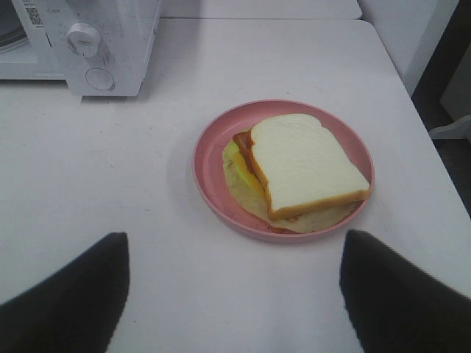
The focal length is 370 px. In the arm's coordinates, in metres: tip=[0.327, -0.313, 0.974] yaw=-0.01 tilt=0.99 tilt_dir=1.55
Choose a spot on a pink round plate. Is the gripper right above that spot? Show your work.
Pink round plate: at (213, 148)
Going straight down, the gripper lands: below the image
Gap right in the image ≈ -0.016 m
Gap up in the image ≈ 0.244 m
Image right, in the arm's axes = (cos(yaw), sin(yaw)) = (cos(-0.01), sin(-0.01)) = (1.000, -0.010)
Image up, in the arm's axes = (-sin(yaw), cos(yaw)) = (0.010, 1.000)
Move = gap right * image right + gap up * image up = -0.016 * (1.000, -0.010) + 0.244 * (0.010, 1.000) = (-0.014, 0.244) m
Goal = tip + move = (0.327, -0.313) + (-0.014, 0.244) = (0.313, -0.069) m
Length of the move = sqrt((-0.014)^2 + 0.244^2) = 0.244 m
Lined up (within 0.02 m)? 0.244 >= 0.02, so no
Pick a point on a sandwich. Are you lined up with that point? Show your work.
Sandwich: at (301, 168)
Going straight down, the gripper lands: below the image
Gap right in the image ≈ 0.081 m
Gap up in the image ≈ 0.182 m
Image right, in the arm's axes = (cos(yaw), sin(yaw)) = (cos(-0.01), sin(-0.01)) = (1.000, -0.010)
Image up, in the arm's axes = (-sin(yaw), cos(yaw)) = (0.010, 1.000)
Move = gap right * image right + gap up * image up = 0.081 * (1.000, -0.010) + 0.182 * (0.010, 1.000) = (0.083, 0.181) m
Goal = tip + move = (0.327, -0.313) + (0.083, 0.181) = (0.410, -0.132) m
Length of the move = sqrt(0.083^2 + 0.181^2) = 0.199 m
Lined up (within 0.02 m)? 0.199 >= 0.02, so no
